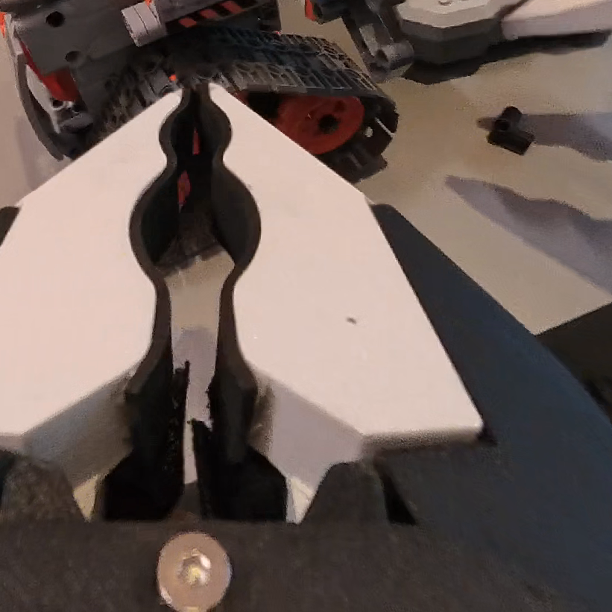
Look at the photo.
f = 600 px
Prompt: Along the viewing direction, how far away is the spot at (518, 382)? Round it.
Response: 8 cm

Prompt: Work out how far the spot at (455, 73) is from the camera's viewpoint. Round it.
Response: 27 cm

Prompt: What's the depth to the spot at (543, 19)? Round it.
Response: 18 cm

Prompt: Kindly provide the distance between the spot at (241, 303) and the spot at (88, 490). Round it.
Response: 3 cm

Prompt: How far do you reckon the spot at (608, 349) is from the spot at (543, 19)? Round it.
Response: 10 cm

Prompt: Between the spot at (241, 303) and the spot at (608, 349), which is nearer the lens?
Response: The spot at (241, 303)

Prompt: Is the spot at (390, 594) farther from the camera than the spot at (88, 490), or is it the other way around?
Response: The spot at (88, 490)

